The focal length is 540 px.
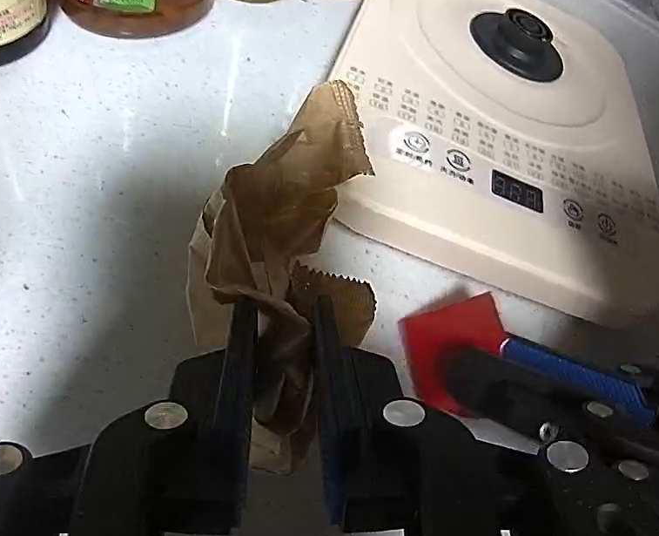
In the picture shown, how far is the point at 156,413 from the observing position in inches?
3.16

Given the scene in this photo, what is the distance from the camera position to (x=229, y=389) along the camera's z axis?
0.294 feet

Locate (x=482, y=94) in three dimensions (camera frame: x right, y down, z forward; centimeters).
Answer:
(7.1, -7.6, 22.7)

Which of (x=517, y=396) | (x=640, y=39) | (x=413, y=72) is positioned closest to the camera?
(x=517, y=396)

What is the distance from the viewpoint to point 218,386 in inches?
3.59

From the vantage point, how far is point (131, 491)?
6.5 cm

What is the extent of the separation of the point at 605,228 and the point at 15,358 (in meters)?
0.223

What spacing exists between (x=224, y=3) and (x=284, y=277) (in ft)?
0.646

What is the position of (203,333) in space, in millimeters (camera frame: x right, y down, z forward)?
(-32, 17, 134)

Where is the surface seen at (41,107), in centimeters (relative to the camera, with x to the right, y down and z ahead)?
(-12.0, -6.4, 19.2)

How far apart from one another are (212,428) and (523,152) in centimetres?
18.1

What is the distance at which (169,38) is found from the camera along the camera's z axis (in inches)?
9.20

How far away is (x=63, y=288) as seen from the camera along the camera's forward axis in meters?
0.160

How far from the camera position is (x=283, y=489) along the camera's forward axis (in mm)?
149

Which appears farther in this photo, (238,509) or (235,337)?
(235,337)

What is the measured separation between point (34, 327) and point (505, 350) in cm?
14.6

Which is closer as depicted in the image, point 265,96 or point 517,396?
point 517,396

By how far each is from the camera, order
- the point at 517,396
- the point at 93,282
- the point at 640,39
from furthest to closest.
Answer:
the point at 640,39 → the point at 93,282 → the point at 517,396

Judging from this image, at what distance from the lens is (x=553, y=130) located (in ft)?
0.746

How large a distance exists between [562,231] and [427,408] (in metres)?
0.138

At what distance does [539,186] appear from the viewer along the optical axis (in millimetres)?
205

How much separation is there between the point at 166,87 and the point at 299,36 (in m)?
0.082
